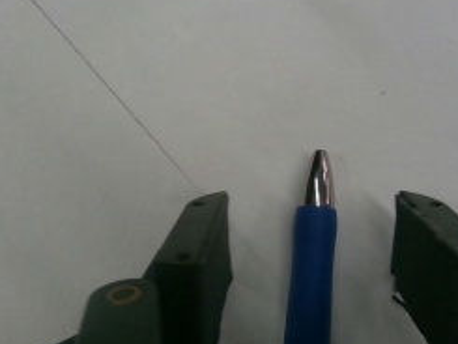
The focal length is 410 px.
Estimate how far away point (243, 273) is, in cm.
11.5
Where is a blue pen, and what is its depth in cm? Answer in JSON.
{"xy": [307, 322], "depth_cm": 10.3}
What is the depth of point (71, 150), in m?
0.122
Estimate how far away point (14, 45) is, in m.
0.129
